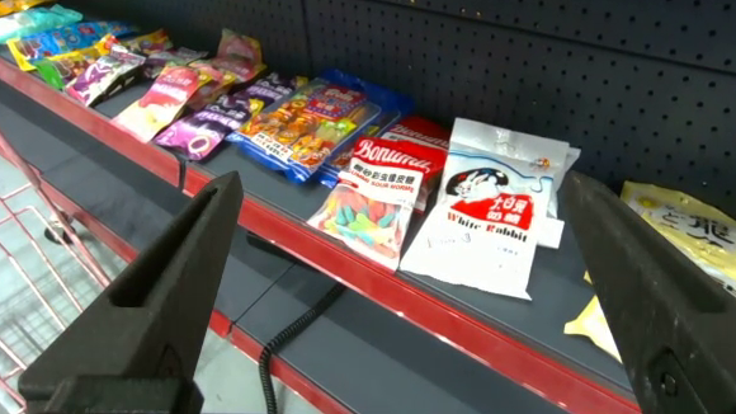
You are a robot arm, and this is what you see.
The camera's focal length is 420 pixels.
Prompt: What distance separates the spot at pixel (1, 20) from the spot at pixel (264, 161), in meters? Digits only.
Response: 0.837

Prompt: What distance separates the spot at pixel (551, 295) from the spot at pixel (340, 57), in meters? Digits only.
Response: 0.497

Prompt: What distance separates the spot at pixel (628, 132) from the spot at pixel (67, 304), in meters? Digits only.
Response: 1.230

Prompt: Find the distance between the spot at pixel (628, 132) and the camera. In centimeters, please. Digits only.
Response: 51.6

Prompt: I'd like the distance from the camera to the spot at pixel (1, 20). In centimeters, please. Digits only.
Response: 92.4

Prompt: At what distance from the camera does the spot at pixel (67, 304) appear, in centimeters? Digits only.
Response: 103.6

